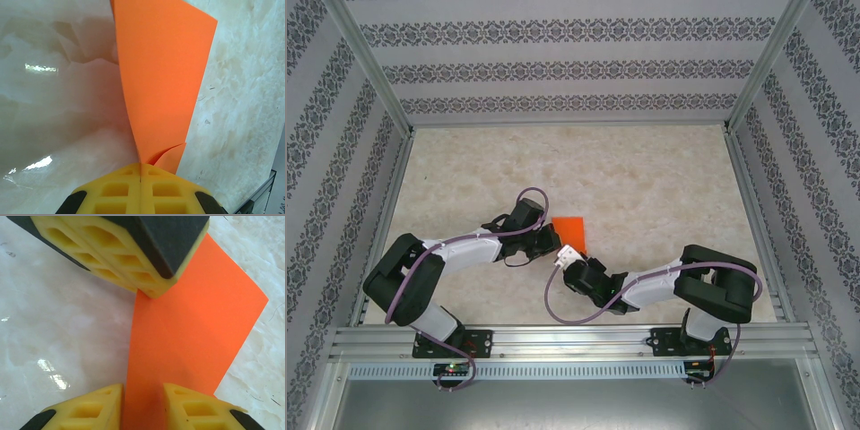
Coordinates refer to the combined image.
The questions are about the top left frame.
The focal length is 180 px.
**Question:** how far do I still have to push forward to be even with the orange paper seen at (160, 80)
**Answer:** roughly 0.069 m

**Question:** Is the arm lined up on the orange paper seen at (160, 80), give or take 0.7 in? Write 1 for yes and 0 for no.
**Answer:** 0

